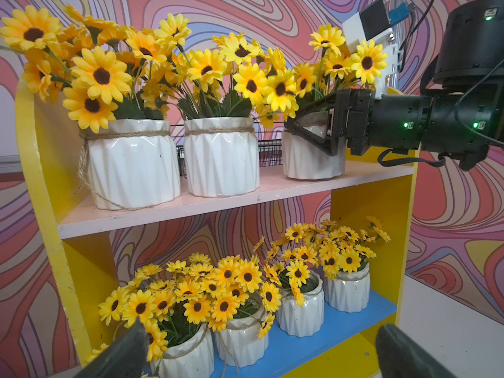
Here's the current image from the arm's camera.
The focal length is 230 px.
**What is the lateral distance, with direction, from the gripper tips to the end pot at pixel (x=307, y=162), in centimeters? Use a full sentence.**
In the left-right direction, the end pot at pixel (x=307, y=162) is displaced from the claw by 6.4 centimeters to the right.

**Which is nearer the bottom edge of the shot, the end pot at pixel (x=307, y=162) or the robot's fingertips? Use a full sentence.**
The robot's fingertips are nearer the bottom of the shot than the end pot at pixel (x=307, y=162).

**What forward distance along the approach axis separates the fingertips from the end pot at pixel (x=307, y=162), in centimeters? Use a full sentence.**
In the pointing direction, the distance still to close between the jaws and the end pot at pixel (x=307, y=162) is 23.9 centimeters.

